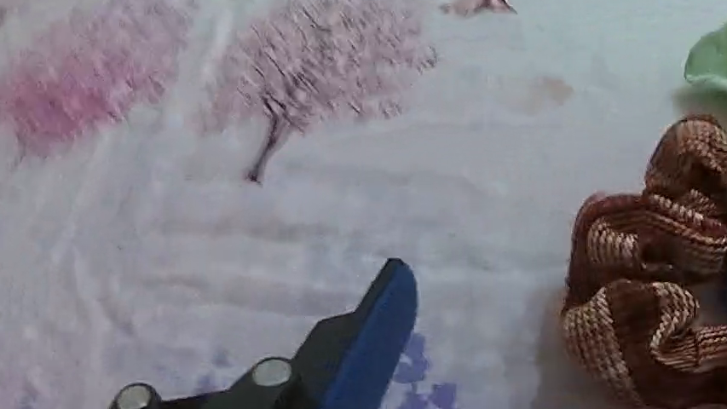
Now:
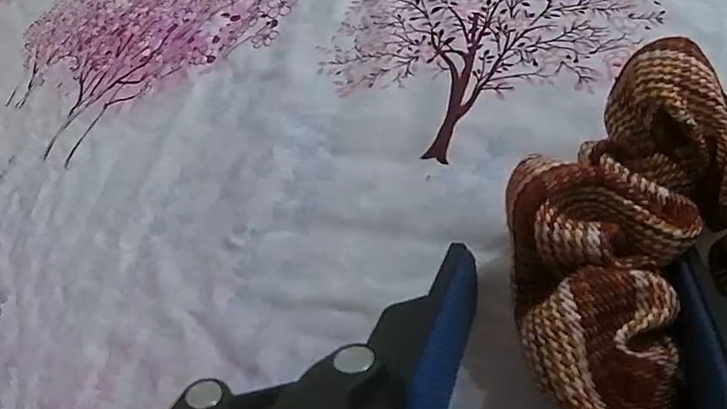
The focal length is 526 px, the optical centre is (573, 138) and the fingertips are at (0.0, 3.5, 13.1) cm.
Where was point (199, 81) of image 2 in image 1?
[105, 133]
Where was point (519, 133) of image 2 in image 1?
[311, 159]
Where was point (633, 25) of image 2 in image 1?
[410, 70]
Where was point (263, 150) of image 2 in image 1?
[144, 179]
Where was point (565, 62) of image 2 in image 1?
[351, 104]
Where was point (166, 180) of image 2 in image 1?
[81, 206]
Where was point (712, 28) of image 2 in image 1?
[471, 65]
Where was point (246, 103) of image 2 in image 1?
[137, 147]
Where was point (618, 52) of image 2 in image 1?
[392, 94]
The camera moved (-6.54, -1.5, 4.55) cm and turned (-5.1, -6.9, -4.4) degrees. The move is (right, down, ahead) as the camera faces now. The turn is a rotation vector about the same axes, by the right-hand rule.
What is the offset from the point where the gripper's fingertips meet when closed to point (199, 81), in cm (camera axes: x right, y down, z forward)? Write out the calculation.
Match in image 1: (105, 133)
Lens distortion: too large to triangulate
Estimated depth ≈ 16.7 cm
Right of the camera ≈ -14.7 cm
Down from the camera ≈ -2.3 cm
Offset = (right, down, depth) - fingertips = (-14.7, -2.3, 16.7) - (0.0, 3.5, 13.1) = (-14.7, -5.8, 3.6) cm
If I closed now, would that point be between the fingertips? no
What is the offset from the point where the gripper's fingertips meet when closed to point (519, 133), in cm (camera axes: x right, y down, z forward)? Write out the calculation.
Match in image 1: (311, 159)
Lens distortion: too large to triangulate
Estimated depth ≈ 15.5 cm
Right of the camera = (x - centre x) × depth / focal length = (519 - 573) × 15.5 / 526 = -1.6 cm
Down from the camera = (y - centre y) × depth / focal length = (133 - 138) × 15.5 / 526 = -0.1 cm
Offset = (right, down, depth) - fingertips = (-1.6, -0.1, 15.5) - (0.0, 3.5, 13.1) = (-1.6, -3.6, 2.4) cm
If I closed now, would that point be between the fingertips? no
